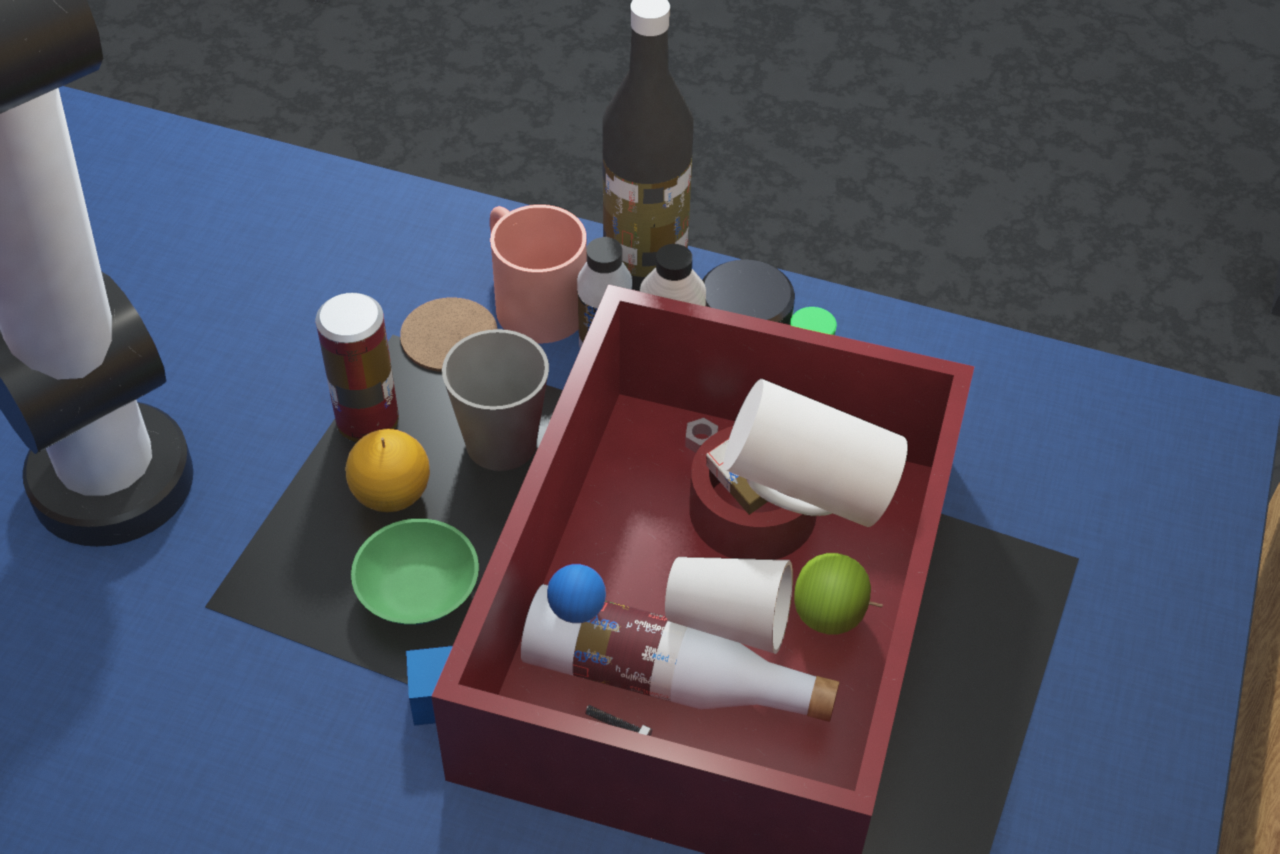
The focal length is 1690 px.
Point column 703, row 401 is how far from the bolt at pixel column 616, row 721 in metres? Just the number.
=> 0.31
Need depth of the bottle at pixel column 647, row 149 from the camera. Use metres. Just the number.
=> 1.38
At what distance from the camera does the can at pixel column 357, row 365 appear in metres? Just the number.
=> 1.34
